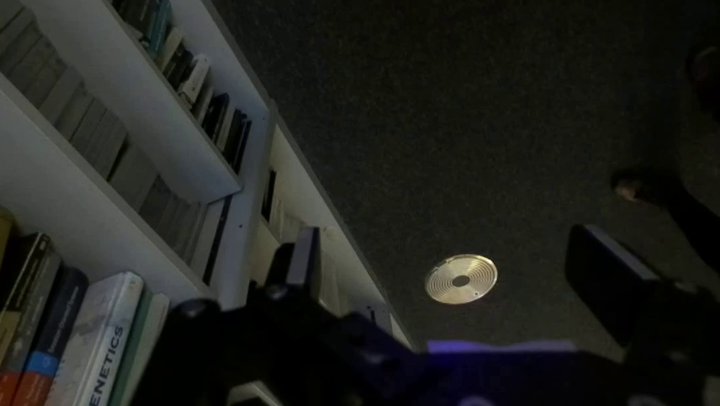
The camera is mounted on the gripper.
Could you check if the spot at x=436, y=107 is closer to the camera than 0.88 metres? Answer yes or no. No.
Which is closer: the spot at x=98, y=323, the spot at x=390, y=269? The spot at x=98, y=323.
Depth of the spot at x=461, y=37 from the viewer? 1.34 metres.
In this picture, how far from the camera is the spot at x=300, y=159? 1.48 metres.
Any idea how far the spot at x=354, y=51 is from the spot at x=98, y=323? 1.00 metres.
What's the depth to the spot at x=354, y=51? 1.34 metres.
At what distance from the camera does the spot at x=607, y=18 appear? 1.33 metres.
